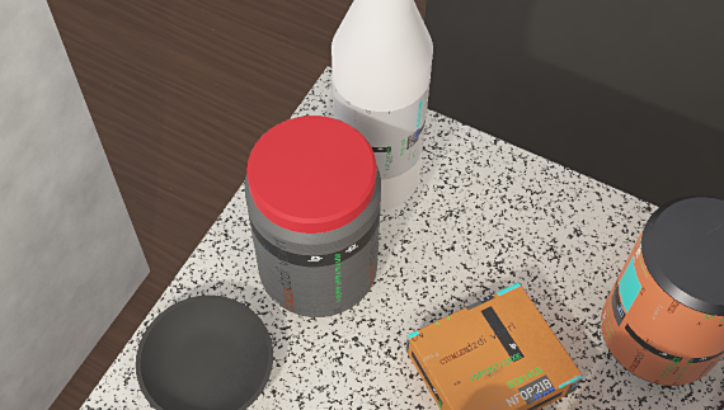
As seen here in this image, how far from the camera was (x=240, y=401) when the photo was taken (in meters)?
0.582

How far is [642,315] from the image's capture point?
553 mm

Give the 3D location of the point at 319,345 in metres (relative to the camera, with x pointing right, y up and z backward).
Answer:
(-0.028, -0.090, -0.614)

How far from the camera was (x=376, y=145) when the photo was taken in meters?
0.598

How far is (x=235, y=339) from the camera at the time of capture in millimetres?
610

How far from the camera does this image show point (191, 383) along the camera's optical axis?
59.5cm

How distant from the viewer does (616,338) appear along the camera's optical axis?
59.5 cm

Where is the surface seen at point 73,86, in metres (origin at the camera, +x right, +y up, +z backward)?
(-0.311, 0.127, -1.005)

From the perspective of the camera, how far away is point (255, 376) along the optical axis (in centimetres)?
59.2

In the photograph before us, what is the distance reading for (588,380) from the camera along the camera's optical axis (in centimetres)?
60.5

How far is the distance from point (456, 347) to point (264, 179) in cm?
16.0

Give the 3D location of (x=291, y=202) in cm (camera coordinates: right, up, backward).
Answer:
(-3.9, 0.1, -52.5)

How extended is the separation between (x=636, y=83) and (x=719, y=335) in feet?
1.337

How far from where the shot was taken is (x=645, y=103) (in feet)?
2.985
